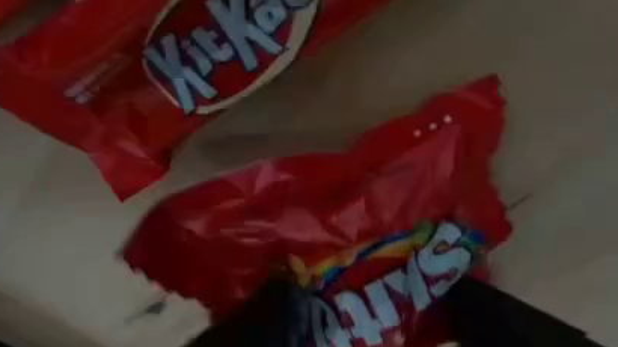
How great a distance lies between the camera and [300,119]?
0.338ft

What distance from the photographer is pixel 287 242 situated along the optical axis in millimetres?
93

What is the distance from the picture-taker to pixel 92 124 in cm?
9.2

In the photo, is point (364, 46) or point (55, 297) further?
point (55, 297)

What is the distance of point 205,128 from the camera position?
0.106 m

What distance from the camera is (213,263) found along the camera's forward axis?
9.6 cm

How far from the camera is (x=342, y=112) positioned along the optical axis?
10.1cm

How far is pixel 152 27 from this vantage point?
82 millimetres

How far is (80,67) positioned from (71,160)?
0.114 feet

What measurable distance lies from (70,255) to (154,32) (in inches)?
3.02

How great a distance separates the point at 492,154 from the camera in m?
0.093

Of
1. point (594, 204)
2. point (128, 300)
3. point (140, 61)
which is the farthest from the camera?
point (128, 300)

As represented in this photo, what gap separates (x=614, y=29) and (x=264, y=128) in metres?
0.068

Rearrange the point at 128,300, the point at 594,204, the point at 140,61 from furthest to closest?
the point at 128,300
the point at 594,204
the point at 140,61

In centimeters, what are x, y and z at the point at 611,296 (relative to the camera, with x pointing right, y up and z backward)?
(7.8, -3.2, -12.1)

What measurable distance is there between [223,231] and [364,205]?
0.090 ft

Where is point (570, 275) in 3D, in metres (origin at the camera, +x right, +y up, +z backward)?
(0.066, -0.025, -0.119)

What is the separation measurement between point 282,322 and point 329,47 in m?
0.052

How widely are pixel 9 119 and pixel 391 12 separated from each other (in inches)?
3.33

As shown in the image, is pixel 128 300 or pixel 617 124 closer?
pixel 617 124

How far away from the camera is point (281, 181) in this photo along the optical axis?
0.298 feet

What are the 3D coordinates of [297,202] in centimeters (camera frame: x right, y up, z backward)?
(-0.2, -0.6, -9.1)

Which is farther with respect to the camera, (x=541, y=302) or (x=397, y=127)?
(x=541, y=302)
